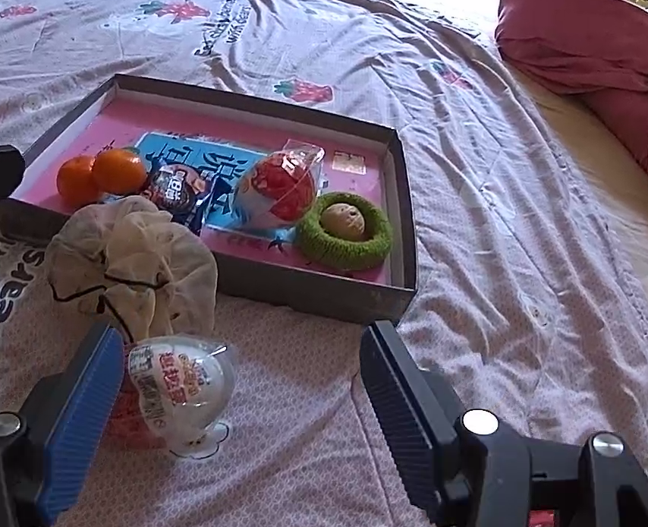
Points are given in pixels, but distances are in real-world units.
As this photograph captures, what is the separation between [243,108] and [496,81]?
0.454 m

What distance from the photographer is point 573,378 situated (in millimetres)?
323

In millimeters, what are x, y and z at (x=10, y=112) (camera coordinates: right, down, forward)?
(-310, -147, 370)

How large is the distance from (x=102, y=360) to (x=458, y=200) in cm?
40.0

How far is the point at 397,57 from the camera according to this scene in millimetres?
670

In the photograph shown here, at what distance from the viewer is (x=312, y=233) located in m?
0.323

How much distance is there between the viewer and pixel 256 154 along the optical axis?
1.369 feet

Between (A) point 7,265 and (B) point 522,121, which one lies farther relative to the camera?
(B) point 522,121

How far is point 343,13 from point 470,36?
266 mm

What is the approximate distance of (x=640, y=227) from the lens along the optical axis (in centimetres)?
52.4

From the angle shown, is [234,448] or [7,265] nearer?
[234,448]

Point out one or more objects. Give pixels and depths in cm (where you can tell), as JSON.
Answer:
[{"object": "shallow grey box lid", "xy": [392, 294], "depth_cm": 29.3}, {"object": "green crocheted ring", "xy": [344, 237]}, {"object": "dark snack packet", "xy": [173, 191], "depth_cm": 31.2}, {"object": "clear egg-shaped toy capsule", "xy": [177, 397]}]

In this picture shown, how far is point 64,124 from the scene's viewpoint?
0.351 m

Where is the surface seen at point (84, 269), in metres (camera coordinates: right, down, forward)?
(-0.134, 0.006, 0.238)

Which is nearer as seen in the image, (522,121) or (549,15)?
(522,121)

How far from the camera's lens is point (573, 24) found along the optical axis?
2.393ft

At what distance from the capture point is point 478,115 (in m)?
0.600

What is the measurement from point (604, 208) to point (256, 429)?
517 millimetres
